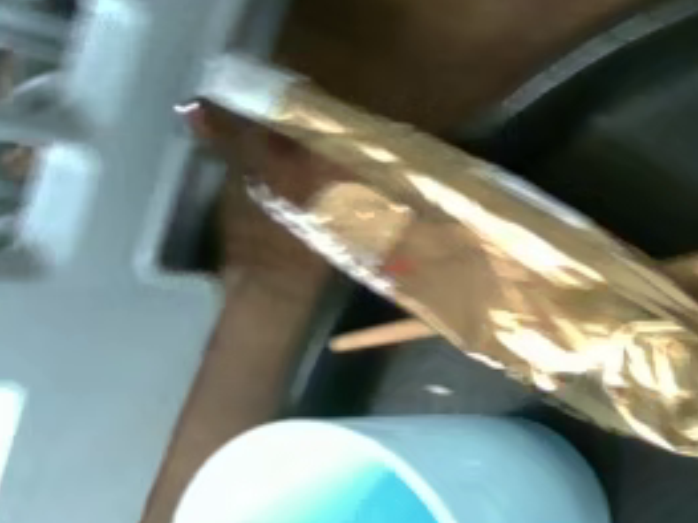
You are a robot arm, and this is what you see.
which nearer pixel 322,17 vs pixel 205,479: pixel 205,479
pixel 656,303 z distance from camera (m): 0.177
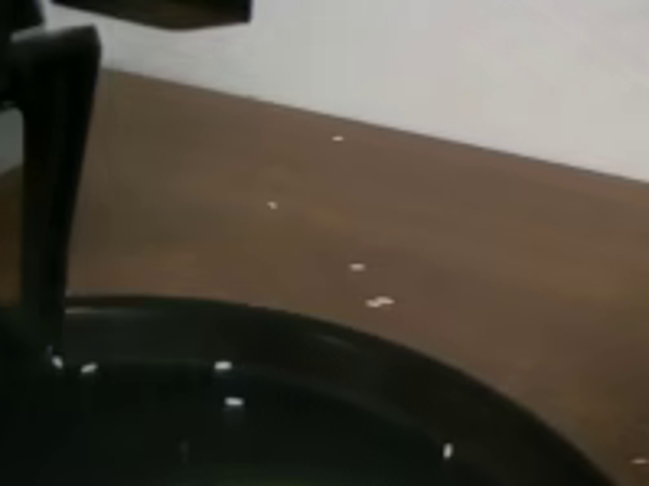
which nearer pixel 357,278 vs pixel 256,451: pixel 256,451
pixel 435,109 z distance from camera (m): 0.647
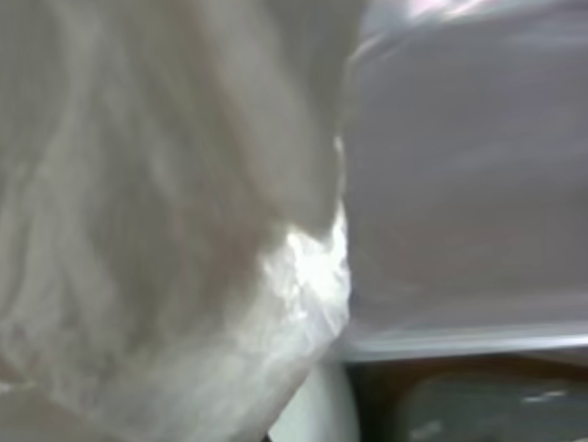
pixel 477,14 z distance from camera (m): 0.329
